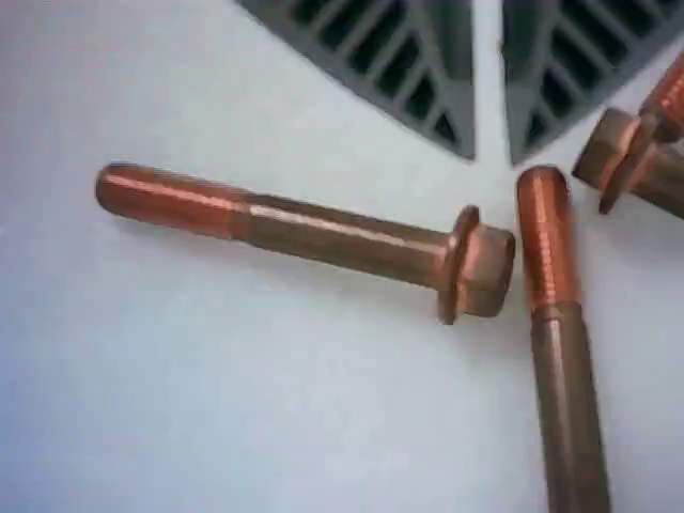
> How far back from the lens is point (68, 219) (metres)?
0.181 m.
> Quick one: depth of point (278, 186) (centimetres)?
17.8 cm.
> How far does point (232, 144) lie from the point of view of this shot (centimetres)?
17.2 cm.
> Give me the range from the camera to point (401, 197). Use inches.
7.0 in.
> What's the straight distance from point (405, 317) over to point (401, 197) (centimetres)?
5.2 cm.
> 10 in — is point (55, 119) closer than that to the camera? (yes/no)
Yes.
